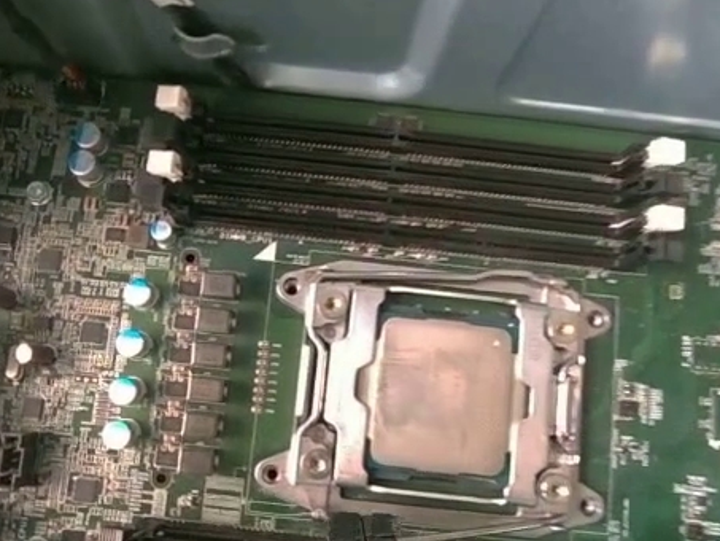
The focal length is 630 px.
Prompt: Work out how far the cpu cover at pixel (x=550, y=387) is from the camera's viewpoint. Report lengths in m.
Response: 0.186

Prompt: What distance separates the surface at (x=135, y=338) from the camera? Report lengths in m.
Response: 0.177

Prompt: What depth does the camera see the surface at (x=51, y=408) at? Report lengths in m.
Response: 0.180

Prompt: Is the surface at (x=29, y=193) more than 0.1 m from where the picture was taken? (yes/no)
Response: Yes.

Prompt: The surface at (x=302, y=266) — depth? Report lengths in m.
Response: 0.194

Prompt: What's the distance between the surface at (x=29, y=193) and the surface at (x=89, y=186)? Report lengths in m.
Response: 0.018

